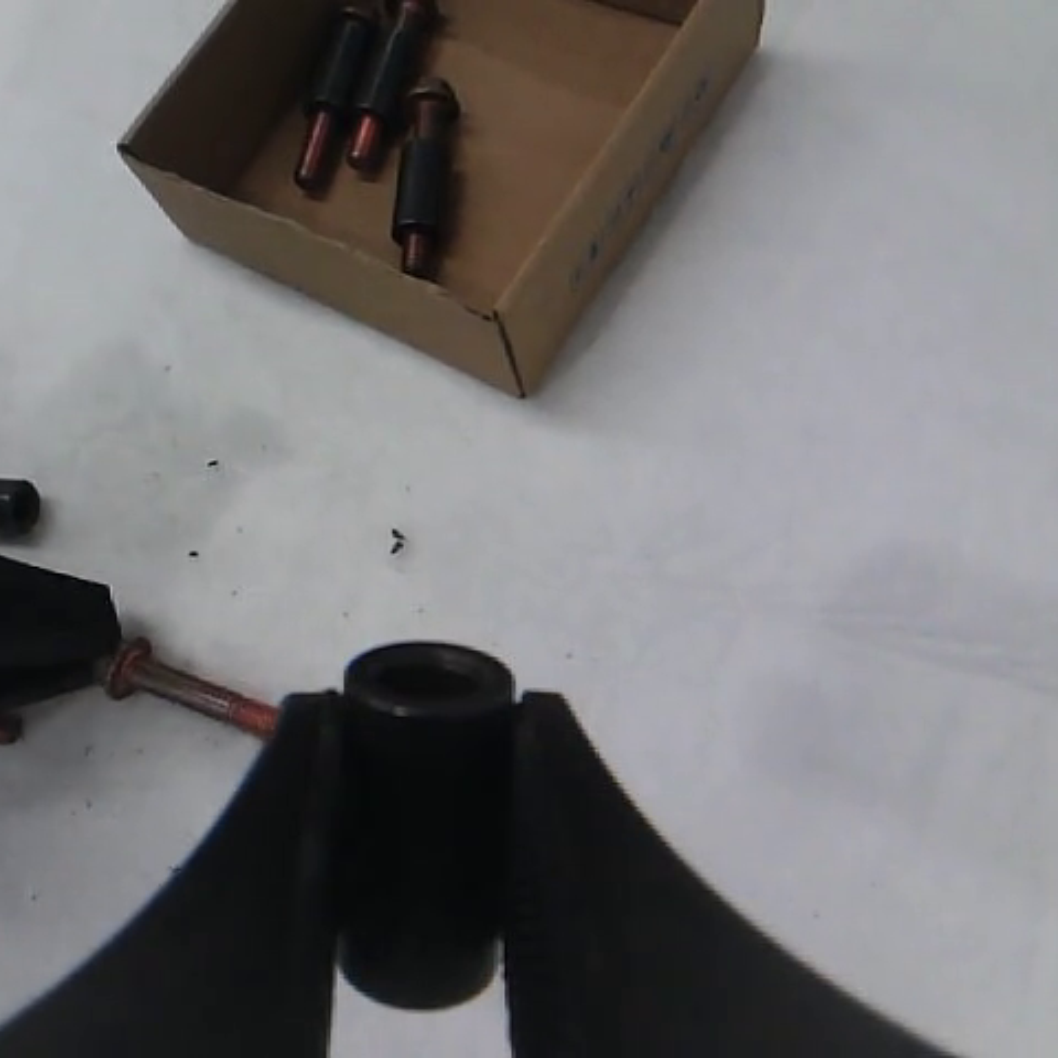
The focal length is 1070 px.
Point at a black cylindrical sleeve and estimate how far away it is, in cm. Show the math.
Location: (422, 862)
Edge pixels: (413, 1010), (432, 643)
Span in the image = √((432 - 413)² + (1010 - 643)²) = 367 px
True span ≈ 3.7 cm
Depth = focal length × true span / span in the image = 1070 × 3.7 / 367 = 10.8 cm
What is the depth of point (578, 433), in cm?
33.8
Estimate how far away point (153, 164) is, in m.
0.36
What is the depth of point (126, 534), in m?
0.36
